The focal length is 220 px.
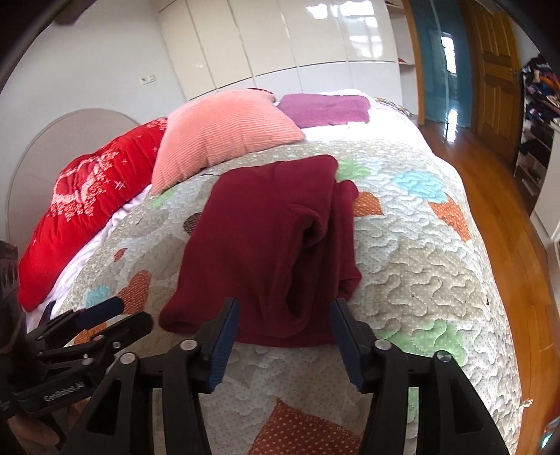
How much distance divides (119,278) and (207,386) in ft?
1.22

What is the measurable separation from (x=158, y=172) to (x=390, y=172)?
1.712 feet

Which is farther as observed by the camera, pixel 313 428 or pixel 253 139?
pixel 253 139

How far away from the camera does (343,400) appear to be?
13.1cm

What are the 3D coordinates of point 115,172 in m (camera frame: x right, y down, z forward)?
(-0.524, -0.239, 0.504)

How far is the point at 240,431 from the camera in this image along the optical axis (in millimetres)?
128

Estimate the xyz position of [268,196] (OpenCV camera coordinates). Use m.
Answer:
(-0.014, -0.057, 0.236)

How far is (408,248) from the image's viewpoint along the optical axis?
8.30 inches

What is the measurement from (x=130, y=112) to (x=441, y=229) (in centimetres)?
214.0

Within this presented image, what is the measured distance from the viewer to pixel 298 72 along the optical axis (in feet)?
4.58

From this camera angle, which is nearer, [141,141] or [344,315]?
[344,315]

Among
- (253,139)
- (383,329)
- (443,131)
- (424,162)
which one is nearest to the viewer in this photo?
(383,329)

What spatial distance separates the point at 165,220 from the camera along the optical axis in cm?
40.7

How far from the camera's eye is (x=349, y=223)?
0.22 m

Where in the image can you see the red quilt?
(87, 199)

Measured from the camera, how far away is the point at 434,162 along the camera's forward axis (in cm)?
33.6

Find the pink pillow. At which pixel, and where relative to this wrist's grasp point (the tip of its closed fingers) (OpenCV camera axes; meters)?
[224,133], offset (-0.137, -0.309, 0.320)

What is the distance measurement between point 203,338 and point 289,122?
514mm

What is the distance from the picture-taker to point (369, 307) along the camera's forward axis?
0.592 ft
